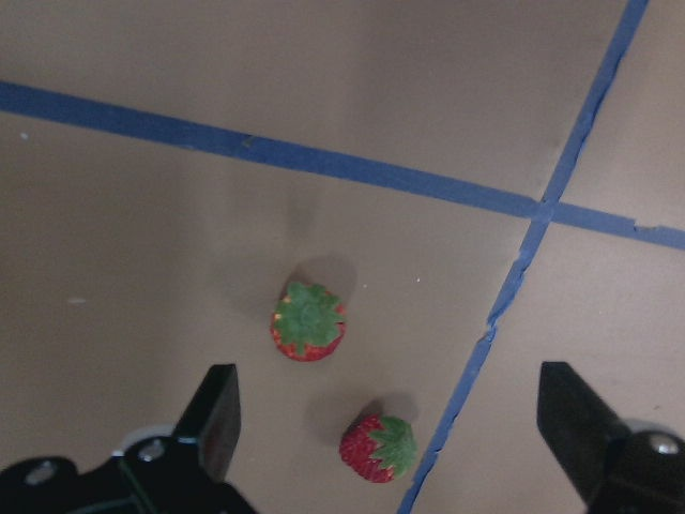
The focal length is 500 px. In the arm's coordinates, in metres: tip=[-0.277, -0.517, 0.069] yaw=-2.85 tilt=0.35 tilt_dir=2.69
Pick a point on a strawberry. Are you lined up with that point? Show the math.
Strawberry: at (379, 449)
Where the gripper would land: (339, 279)
Error right in the picture: about 0.011 m
Error up in the picture: about -0.082 m
Picture right, in the arm's axes = (cos(yaw), sin(yaw)) = (cos(-2.85), sin(-2.85)) = (-0.958, -0.287)
Picture up, in the arm's axes = (-sin(yaw), cos(yaw)) = (0.287, -0.958)
Move = error right * picture right + error up * picture up = 0.011 * (-0.958, -0.287) + (-0.082) * (0.287, -0.958) = (-0.034, 0.075) m
Goal = tip + move = (-0.277, -0.517) + (-0.034, 0.075) = (-0.311, -0.442) m
Distance to move = sqrt((-0.034)^2 + 0.075^2) = 0.082 m
Lined up (within 0.02 m)? 0.082 >= 0.02, so no
